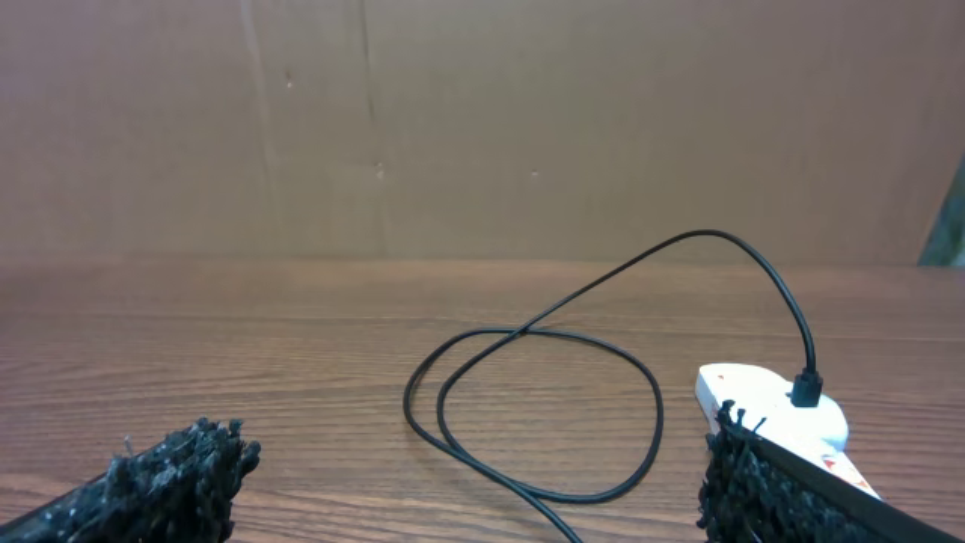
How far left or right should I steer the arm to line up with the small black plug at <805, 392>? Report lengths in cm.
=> 19.3cm right
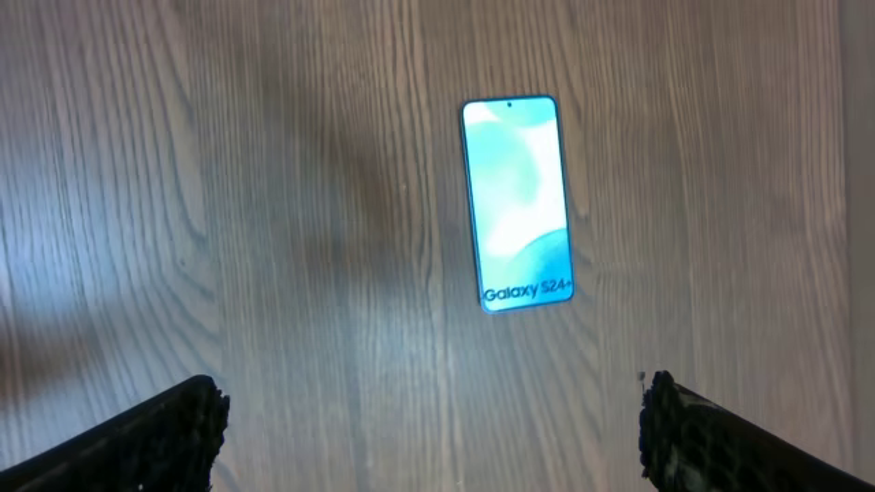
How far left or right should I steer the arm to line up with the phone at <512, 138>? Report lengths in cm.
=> 5.5cm right
